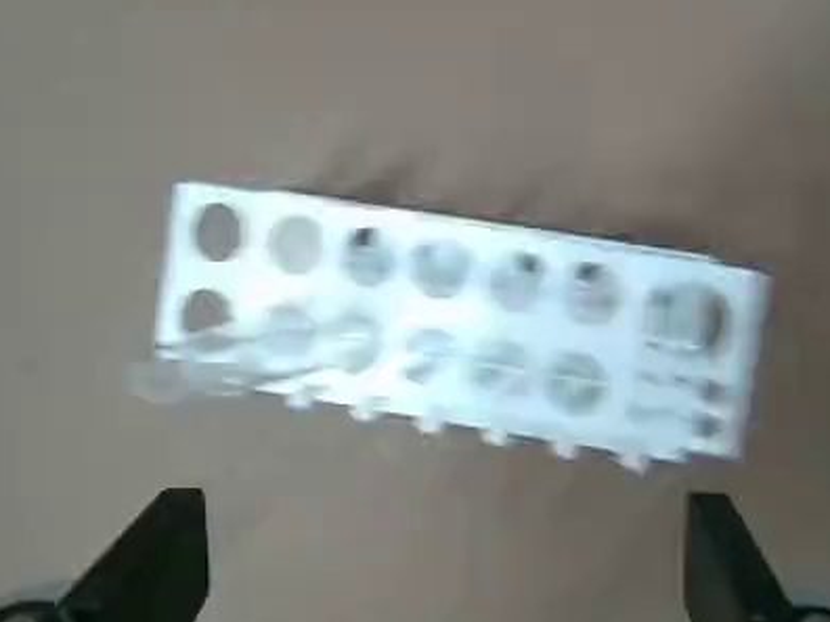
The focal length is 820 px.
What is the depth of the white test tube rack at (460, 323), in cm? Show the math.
Real span ≈ 8.0 cm
Edges: (441, 427), (473, 221)
Apparent span = √((473 - 441)² + (427 - 221)²) = 208 px
Depth = focal length · real span / apparent span = 820 · 8.0 / 208 = 31.5 cm
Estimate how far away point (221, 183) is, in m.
0.418
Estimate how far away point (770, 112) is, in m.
0.393
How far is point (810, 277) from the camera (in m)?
0.393
